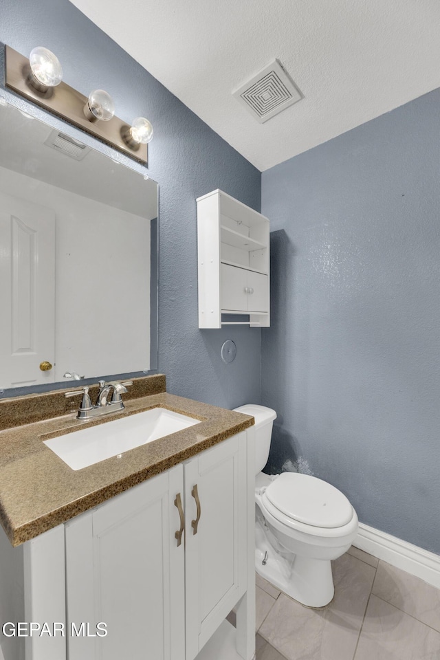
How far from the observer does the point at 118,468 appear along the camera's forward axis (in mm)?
664

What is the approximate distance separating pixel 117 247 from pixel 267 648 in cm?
171

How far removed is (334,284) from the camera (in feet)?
5.65

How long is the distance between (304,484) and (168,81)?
6.96ft

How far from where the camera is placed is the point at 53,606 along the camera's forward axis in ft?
1.70

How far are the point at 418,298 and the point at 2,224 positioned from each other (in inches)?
70.8

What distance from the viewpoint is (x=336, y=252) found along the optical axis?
171 centimetres

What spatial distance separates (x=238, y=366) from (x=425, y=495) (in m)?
1.18

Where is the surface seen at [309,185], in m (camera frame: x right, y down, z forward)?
(0.58, -0.93, 1.83)

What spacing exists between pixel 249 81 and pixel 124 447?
1711 mm

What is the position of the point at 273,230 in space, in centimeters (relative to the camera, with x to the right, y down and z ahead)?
(38, -71, 202)

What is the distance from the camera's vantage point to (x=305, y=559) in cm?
130

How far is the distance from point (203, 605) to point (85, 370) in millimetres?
862

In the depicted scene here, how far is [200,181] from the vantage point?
63.0 inches

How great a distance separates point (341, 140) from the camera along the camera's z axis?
1693mm

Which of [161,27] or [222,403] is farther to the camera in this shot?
[222,403]

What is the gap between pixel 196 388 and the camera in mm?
1570

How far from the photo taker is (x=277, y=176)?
78.0 inches

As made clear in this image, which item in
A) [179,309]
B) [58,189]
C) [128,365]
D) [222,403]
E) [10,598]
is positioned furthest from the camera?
[222,403]

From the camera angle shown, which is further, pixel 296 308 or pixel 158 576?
pixel 296 308

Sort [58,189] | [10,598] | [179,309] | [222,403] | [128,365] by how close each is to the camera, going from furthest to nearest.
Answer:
[222,403]
[179,309]
[128,365]
[58,189]
[10,598]

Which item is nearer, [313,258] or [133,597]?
[133,597]

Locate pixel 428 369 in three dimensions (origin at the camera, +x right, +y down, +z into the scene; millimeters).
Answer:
(1048, 199, 1419)
